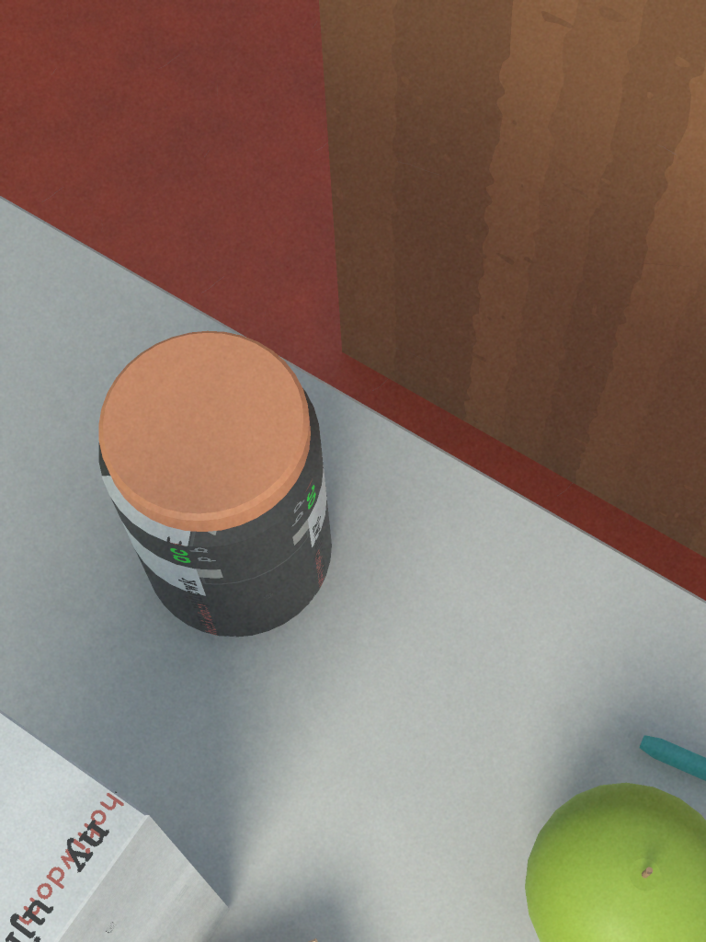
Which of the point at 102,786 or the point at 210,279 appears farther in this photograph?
the point at 210,279

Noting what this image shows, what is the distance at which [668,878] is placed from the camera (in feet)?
1.702

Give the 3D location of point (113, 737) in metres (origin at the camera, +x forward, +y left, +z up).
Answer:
(0.621, 0.106, -0.118)

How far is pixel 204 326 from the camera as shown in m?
0.705

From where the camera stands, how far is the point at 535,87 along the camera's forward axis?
3.277 feet

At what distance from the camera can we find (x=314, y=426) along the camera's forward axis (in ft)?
1.793

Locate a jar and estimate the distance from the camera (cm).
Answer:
(219, 480), 51.8 cm

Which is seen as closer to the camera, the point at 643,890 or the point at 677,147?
the point at 643,890

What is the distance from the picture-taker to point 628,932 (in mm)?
515

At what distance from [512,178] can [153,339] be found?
1.607 feet

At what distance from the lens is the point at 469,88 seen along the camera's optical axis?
1044mm

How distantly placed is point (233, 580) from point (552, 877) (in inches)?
6.65

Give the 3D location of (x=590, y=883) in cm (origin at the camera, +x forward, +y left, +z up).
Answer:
(52.2, -8.9, -15.4)

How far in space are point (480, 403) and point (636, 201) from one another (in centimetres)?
45.4

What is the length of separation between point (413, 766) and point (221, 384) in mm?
196

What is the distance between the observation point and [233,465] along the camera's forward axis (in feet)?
1.708

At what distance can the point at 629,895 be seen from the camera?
51.7 centimetres

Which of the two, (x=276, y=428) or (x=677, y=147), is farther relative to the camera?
(x=677, y=147)
